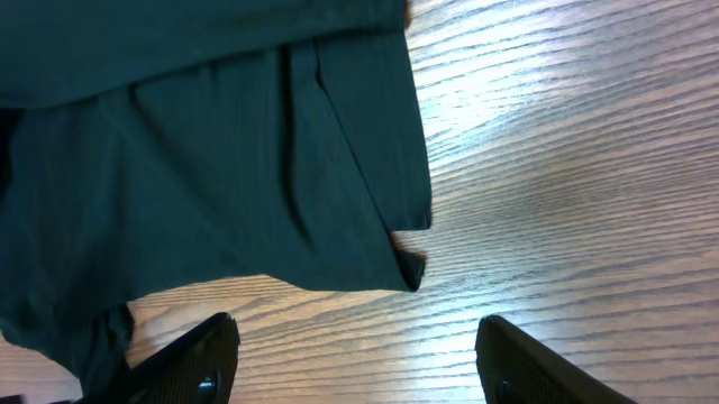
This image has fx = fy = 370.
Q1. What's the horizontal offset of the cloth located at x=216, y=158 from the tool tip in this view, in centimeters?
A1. Left by 10.5 centimeters.

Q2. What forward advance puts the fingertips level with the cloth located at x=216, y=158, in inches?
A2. 7.3 inches.

